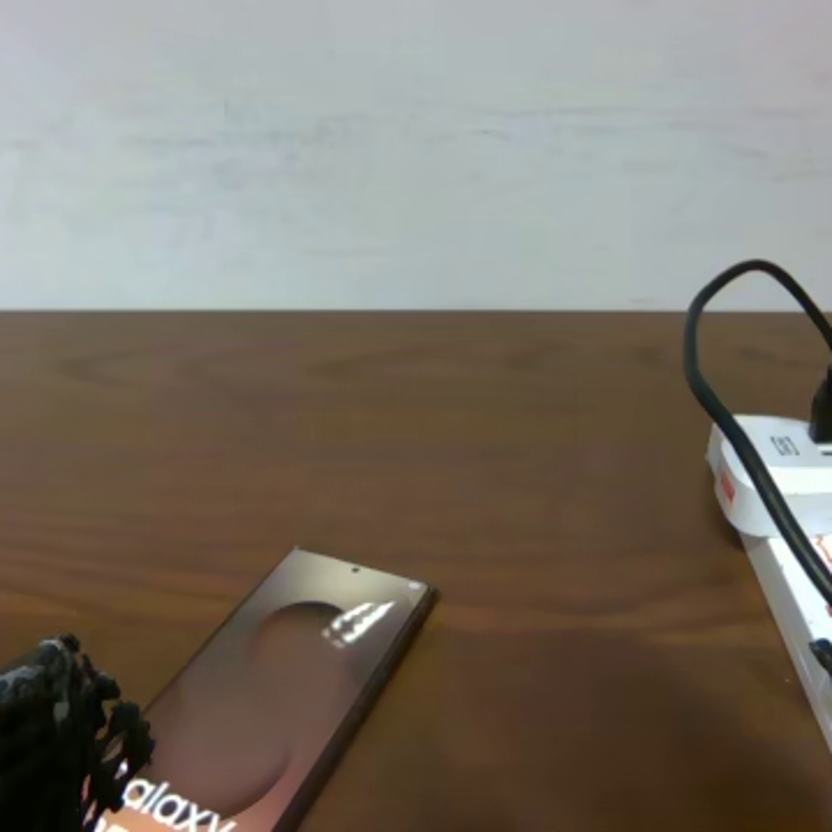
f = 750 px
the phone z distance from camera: 278 millimeters.
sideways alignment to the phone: 68 millimeters to the left.
